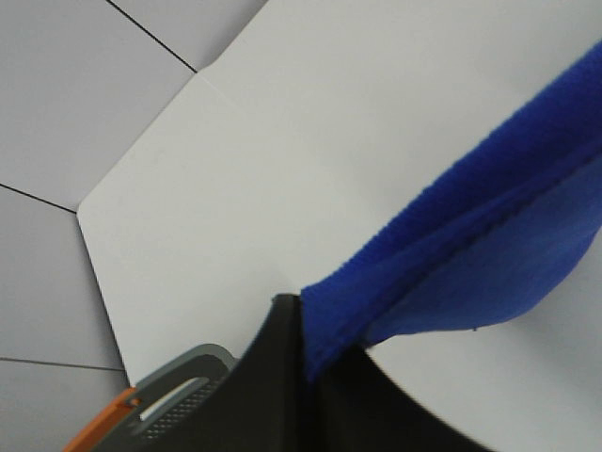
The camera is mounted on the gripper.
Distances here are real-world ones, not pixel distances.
Going straight from point (x=18, y=72) to point (x=289, y=155) covers 47 cm.
Going straight from point (x=457, y=16) to point (x=358, y=71) covers 15 cm.
Going straight from point (x=152, y=93) to point (x=376, y=433) covers 94 cm.
Point (x=18, y=72) is at a depth of 76 cm.
Comparing point (x=150, y=34) with point (x=457, y=16), the object at greater depth is point (x=150, y=34).
The depth of point (x=376, y=433) is 6 cm.
The distance from the camera to point (x=358, y=71) is 71 cm.
Point (x=152, y=93) is at a depth of 92 cm.
